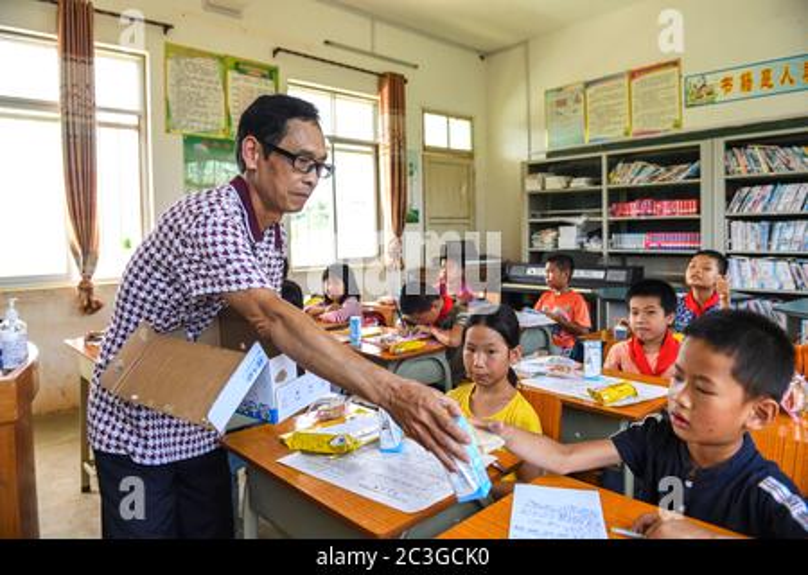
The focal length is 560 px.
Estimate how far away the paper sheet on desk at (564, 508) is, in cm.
108.9
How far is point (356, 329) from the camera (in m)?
3.29
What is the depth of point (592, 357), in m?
2.37
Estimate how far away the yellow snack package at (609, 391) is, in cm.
205.1
